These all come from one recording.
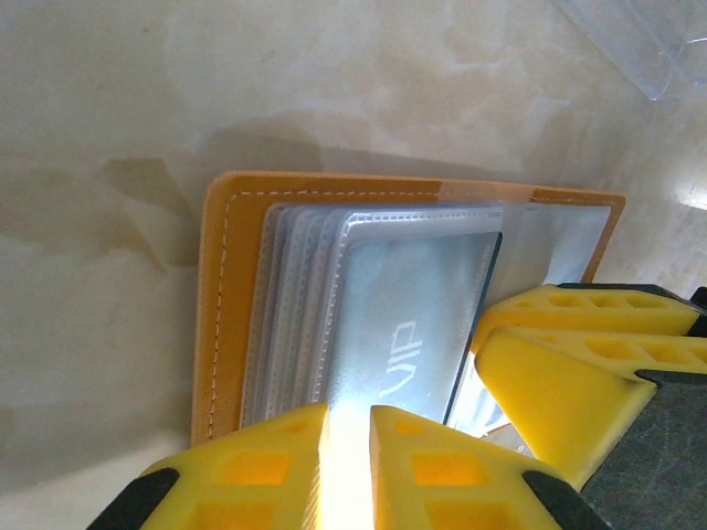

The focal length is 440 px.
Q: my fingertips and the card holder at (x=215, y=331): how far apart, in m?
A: Around 0.035 metres to the card holder at (x=215, y=331).
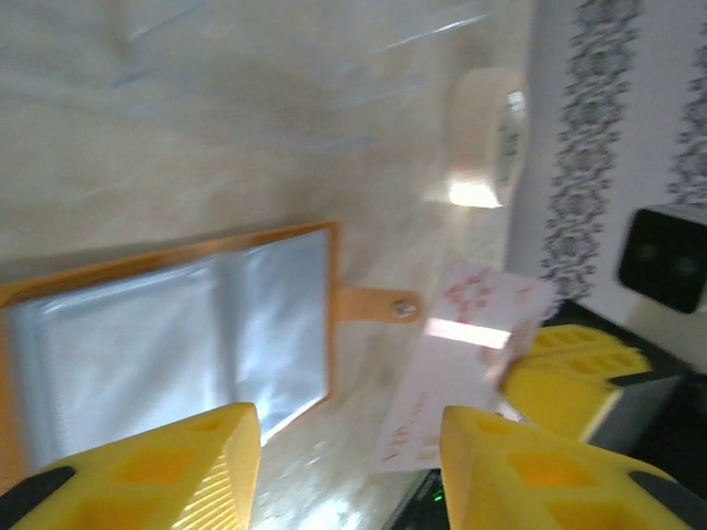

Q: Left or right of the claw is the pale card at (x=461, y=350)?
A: I'm going with right.
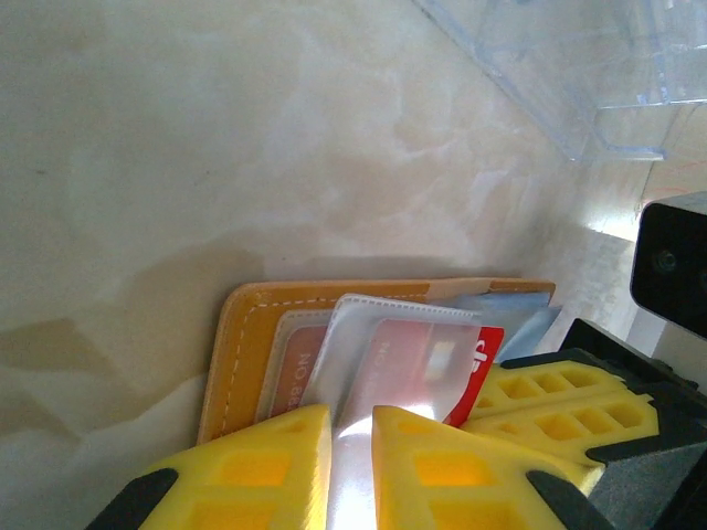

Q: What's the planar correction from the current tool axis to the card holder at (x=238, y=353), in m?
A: Approximately 0.019 metres left and 0.027 metres up.
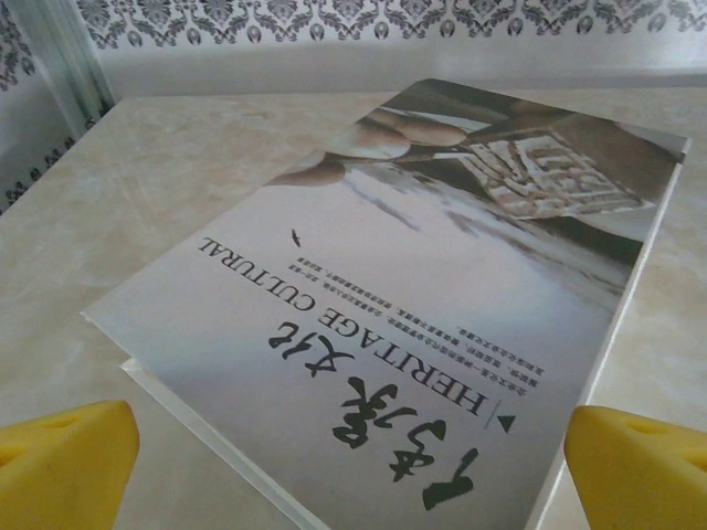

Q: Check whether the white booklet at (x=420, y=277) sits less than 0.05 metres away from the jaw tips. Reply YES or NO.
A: NO
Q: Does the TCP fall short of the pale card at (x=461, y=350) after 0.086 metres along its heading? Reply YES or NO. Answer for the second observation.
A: NO
